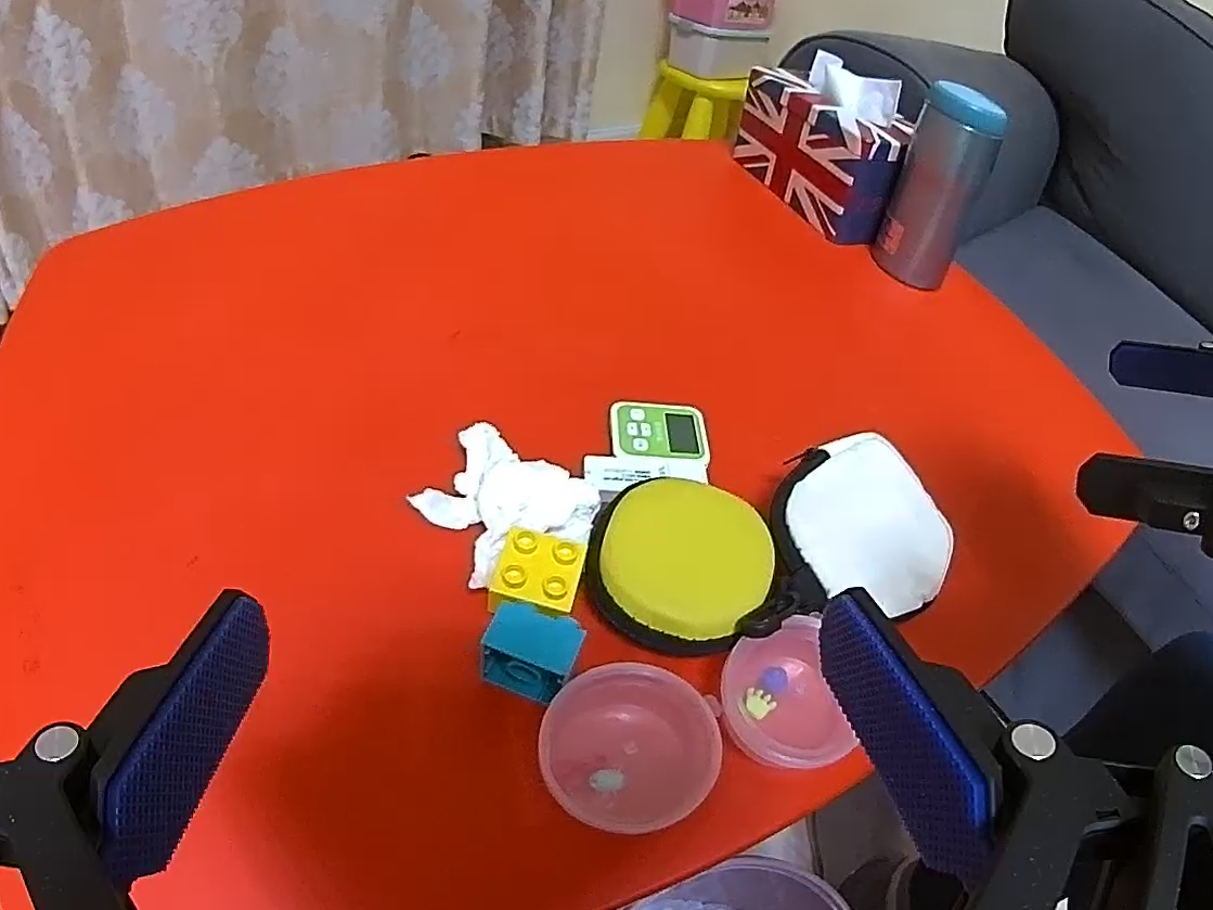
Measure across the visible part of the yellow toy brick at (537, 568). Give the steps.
Real size ≈ 3.2 cm
Opposite edges: (498, 557), (578, 581)
Size in the image = √((578 - 498)² + (581 - 557)²) = 84 px
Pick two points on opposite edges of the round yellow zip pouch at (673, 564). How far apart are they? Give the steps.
Real size ≈ 7.6 cm
Opposite edges: (590, 537), (772, 598)
Size in the image = √((772 - 590)² + (598 - 537)²) = 192 px
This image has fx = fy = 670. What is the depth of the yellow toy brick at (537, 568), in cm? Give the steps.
Distance = focal length · real size / size in the image = 670 · 3.2 / 84 = 25.5 cm
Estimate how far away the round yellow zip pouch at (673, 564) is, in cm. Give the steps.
Distance = focal length · real size / size in the image = 670 · 7.6 / 192 = 26.5 cm
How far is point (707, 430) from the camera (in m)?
0.334
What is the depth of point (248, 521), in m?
0.272
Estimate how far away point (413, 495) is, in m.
0.291
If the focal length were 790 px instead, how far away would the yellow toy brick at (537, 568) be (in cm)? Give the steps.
Distance = focal length · real size / size in the image = 790 · 3.2 / 84 = 30.1 cm
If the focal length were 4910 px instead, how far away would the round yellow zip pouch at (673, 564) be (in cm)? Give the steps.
Distance = focal length · real size / size in the image = 4910 · 7.6 / 192 = 194.4 cm
